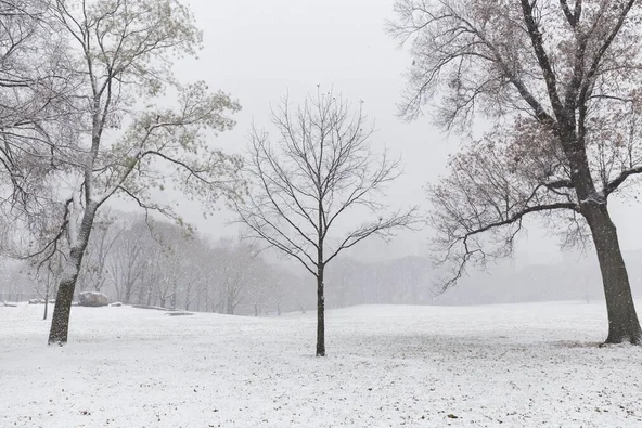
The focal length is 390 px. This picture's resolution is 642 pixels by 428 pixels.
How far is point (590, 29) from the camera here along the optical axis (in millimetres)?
9927

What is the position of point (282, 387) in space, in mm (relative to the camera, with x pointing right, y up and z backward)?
(-801, -3610, -8159)

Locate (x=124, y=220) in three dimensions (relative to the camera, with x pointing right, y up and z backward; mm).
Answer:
(-27754, -922, -55204)

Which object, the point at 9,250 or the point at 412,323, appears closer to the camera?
the point at 9,250

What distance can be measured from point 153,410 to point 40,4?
8.46m

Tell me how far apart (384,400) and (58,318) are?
12.6 m

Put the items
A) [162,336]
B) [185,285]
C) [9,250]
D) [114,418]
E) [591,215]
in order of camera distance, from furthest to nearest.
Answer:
1. [185,285]
2. [162,336]
3. [9,250]
4. [591,215]
5. [114,418]

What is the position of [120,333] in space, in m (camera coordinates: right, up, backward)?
(-10.86, -6.48, -21.26)

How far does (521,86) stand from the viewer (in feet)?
42.1

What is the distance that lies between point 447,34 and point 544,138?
6.01m

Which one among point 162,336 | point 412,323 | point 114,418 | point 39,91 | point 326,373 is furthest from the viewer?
point 412,323

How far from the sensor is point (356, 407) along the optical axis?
22.0 ft

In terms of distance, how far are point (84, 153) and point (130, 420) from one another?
5.91m

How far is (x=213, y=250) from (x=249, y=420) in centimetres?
6080

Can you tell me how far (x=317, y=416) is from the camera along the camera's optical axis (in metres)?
6.33

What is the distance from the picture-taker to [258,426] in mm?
5935

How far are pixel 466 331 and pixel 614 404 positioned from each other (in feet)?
51.2

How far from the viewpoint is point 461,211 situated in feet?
50.8

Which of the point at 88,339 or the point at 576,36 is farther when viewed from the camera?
the point at 88,339

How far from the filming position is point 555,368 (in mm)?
8989

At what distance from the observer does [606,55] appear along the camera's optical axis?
10657mm

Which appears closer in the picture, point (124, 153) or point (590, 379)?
point (590, 379)

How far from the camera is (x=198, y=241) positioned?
2492 inches
